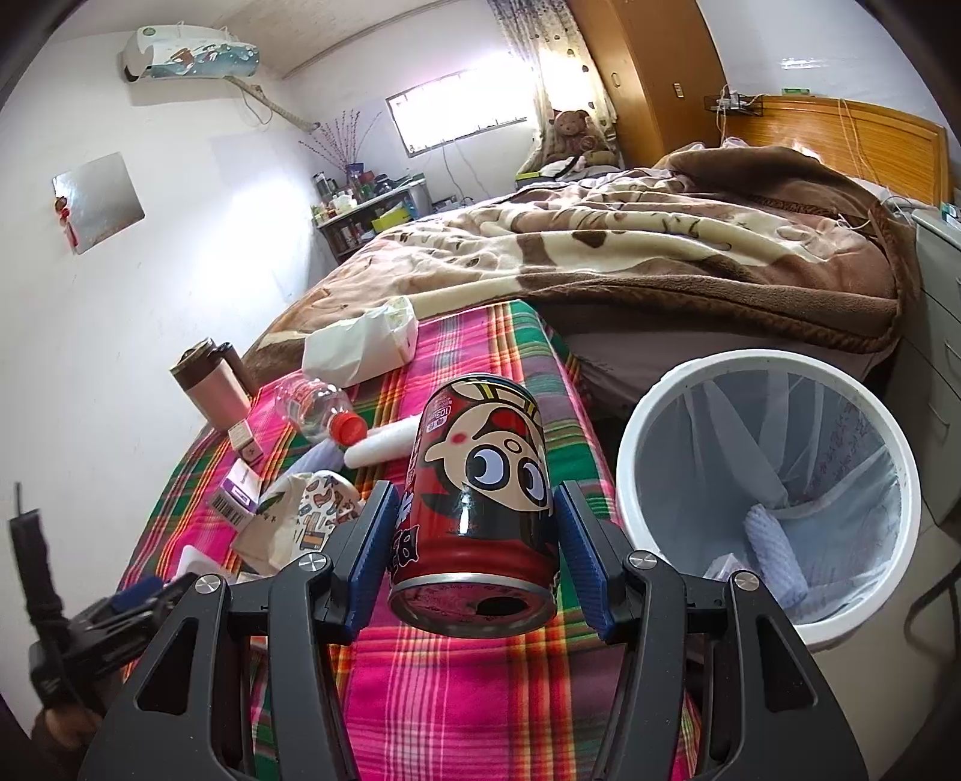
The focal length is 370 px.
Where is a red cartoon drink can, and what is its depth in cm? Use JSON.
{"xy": [475, 538], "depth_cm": 8.7}
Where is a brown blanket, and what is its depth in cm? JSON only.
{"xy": [719, 240], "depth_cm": 52.7}
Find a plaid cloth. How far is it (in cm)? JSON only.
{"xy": [432, 706], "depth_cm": 14.0}
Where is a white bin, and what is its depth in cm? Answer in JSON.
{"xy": [732, 432], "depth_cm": 28.0}
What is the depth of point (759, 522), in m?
0.249
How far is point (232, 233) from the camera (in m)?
1.455
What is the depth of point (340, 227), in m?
2.250
